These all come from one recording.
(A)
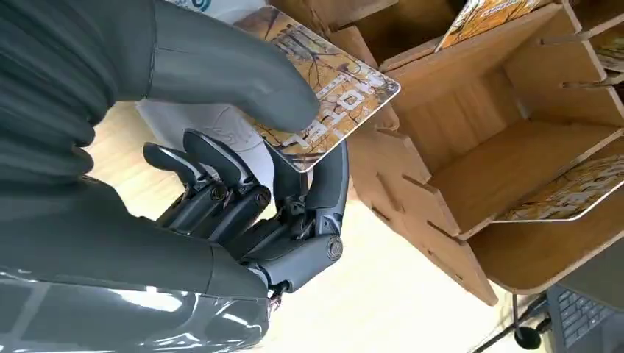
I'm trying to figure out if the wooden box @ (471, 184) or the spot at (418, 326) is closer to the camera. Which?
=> The wooden box @ (471, 184) is closer.
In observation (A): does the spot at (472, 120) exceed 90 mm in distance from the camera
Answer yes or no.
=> yes
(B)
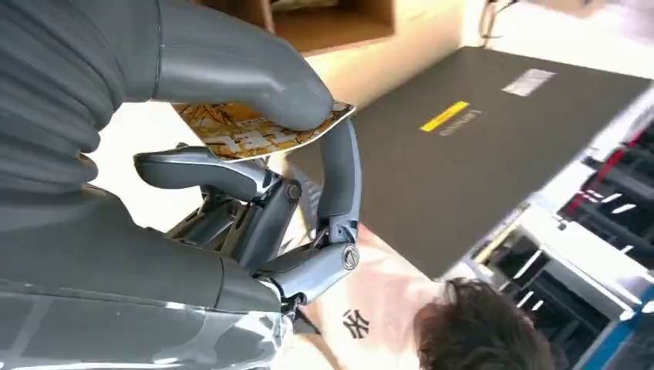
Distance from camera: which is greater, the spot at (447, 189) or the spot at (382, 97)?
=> The spot at (382, 97) is the more distant one.
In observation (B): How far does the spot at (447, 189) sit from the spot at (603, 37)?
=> I'd say 384 mm.
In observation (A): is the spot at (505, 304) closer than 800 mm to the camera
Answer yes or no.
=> yes
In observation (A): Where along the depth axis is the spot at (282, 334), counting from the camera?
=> It's about 279 mm away.
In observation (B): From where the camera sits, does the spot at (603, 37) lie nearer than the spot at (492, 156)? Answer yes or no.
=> no
